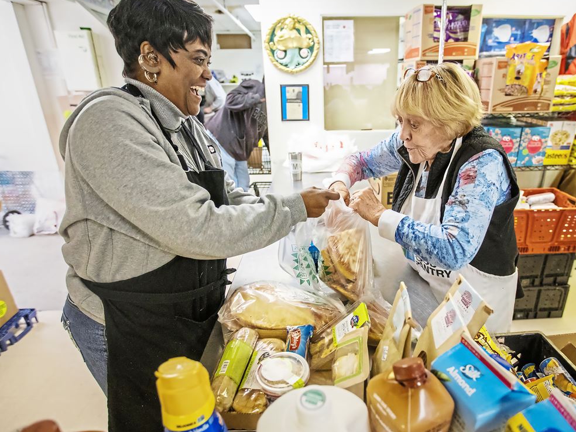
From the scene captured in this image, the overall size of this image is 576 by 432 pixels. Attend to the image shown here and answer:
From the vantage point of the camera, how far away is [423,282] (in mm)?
1378

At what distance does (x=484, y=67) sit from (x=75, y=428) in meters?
3.69

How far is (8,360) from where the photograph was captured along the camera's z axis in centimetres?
253

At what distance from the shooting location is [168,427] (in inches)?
19.9

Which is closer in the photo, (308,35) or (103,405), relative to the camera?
(103,405)

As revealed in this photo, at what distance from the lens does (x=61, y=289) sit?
11.2 ft

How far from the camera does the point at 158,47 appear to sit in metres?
0.97

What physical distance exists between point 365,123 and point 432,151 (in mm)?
2922

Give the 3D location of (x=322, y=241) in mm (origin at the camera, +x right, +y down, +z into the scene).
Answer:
(119, 87, 1237)

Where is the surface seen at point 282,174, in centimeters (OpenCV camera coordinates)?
(-5, -36, 313)

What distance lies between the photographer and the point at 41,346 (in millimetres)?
2665

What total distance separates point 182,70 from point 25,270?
381 cm

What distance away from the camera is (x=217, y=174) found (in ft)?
3.54

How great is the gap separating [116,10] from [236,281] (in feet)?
3.06

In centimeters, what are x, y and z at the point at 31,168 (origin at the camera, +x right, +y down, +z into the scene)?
(-348, -64, 489)

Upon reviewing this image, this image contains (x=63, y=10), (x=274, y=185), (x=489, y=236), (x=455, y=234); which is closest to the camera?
(x=455, y=234)

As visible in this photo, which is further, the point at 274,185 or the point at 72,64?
the point at 72,64

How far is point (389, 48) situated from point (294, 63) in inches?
41.7

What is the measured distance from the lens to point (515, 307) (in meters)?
2.75

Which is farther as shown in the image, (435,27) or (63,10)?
(63,10)

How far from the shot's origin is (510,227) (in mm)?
1359

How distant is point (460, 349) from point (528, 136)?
292 centimetres

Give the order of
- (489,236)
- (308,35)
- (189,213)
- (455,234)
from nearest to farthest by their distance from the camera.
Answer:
(189,213), (455,234), (489,236), (308,35)
